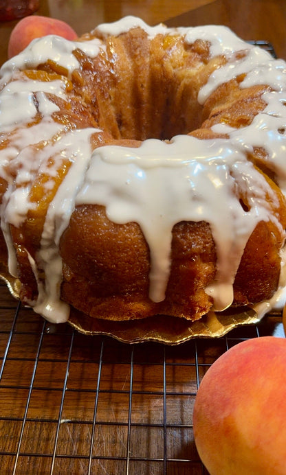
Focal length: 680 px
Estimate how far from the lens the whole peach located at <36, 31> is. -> 0.768 meters
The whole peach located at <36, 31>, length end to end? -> 0.070 meters
